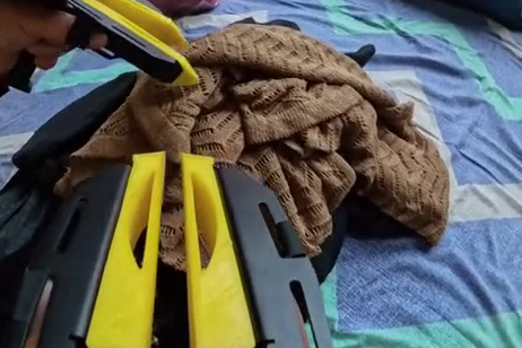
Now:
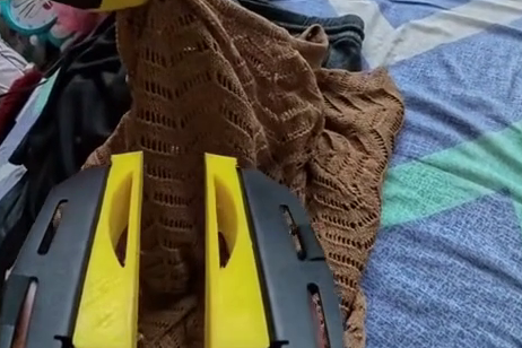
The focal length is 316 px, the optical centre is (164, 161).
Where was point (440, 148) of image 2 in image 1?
[466, 316]
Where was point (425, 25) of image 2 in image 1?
[482, 193]
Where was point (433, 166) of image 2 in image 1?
[457, 331]
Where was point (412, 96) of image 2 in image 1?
[460, 262]
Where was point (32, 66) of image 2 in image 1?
hidden
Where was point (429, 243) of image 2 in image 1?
out of view
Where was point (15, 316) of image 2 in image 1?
on the gripper
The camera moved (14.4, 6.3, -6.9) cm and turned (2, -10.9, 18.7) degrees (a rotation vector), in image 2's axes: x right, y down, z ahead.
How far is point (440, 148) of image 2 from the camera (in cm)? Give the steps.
In image 1: (466, 316)
Lens distortion: too large to triangulate
Depth ≈ 20.7 cm
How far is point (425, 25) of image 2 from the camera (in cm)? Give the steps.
In image 1: (482, 193)
Lens distortion: too large to triangulate
Depth ≈ 26.4 cm
